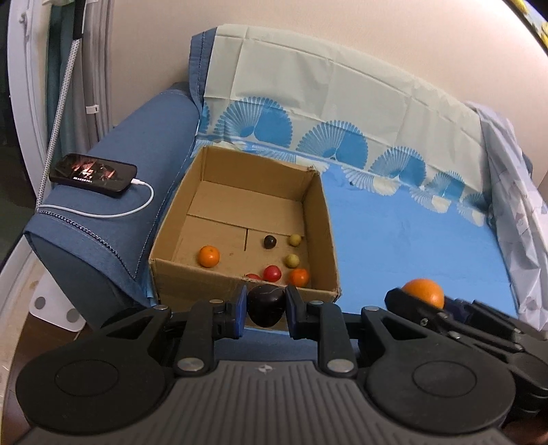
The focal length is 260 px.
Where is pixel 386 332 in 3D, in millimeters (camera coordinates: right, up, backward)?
(40, -34, -73)

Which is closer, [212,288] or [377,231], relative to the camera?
[212,288]

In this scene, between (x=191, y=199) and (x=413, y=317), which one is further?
(x=191, y=199)

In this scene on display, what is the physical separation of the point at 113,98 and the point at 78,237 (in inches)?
37.24

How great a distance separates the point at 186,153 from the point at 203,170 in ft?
0.348

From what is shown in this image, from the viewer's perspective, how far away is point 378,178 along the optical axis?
2.908ft

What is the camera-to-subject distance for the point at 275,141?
2.714 ft

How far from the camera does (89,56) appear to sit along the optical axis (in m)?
0.511

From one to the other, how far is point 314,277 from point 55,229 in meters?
0.436

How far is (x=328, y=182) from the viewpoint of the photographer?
78.5 cm

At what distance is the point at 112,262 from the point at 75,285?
0.337 ft

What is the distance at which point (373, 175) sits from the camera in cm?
88.7

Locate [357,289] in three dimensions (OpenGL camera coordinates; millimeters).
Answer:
(196, -131, -521)

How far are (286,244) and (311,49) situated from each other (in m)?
0.627

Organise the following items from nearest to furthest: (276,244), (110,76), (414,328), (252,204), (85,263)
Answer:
(414,328) < (85,263) < (276,244) < (252,204) < (110,76)

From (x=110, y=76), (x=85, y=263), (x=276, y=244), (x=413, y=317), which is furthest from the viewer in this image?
(x=110, y=76)

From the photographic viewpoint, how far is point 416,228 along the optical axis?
731 millimetres

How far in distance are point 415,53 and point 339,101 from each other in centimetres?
46.8

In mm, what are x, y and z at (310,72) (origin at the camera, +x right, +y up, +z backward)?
(140, 505, -699)

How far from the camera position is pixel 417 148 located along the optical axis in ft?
2.755

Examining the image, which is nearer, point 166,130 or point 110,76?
point 166,130

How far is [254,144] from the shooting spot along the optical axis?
0.827m

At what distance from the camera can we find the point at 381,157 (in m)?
0.868
